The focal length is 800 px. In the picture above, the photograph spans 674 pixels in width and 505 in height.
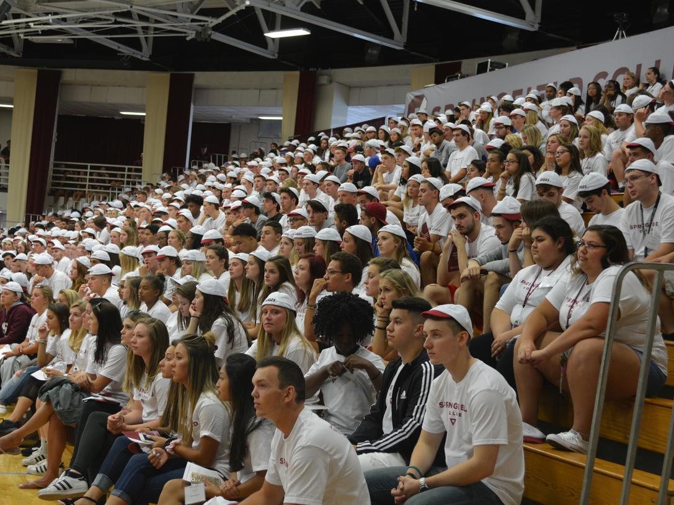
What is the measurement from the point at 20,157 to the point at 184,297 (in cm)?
1989

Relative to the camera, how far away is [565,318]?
12.4ft

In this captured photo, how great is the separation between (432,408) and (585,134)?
4.71m

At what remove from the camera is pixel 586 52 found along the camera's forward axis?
11713 mm

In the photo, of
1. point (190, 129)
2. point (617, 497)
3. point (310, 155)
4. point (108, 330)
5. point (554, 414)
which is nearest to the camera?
point (617, 497)

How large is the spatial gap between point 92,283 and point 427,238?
128 inches

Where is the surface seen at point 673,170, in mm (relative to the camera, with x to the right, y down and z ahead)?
(2601, -639, 6205)

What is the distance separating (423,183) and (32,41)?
1974 cm

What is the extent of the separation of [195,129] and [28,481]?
2233 cm

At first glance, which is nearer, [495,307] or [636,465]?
[636,465]

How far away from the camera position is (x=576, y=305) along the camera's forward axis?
12.3 ft

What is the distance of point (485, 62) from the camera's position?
586 inches

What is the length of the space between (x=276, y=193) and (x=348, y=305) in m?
6.09

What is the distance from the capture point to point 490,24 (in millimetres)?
17028

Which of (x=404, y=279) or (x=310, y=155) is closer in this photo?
(x=404, y=279)

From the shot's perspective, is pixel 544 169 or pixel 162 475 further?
pixel 544 169

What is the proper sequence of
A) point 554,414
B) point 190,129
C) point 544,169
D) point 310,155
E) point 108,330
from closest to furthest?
point 554,414 < point 108,330 < point 544,169 < point 310,155 < point 190,129

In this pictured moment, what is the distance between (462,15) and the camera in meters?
17.3

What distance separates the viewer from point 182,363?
444 cm

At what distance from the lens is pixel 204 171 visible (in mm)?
17930

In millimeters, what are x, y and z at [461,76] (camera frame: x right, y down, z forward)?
(2469, -3490, 15831)

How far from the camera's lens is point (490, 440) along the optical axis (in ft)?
10.1

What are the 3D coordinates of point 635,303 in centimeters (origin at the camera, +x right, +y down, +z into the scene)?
(130, 22, 348)
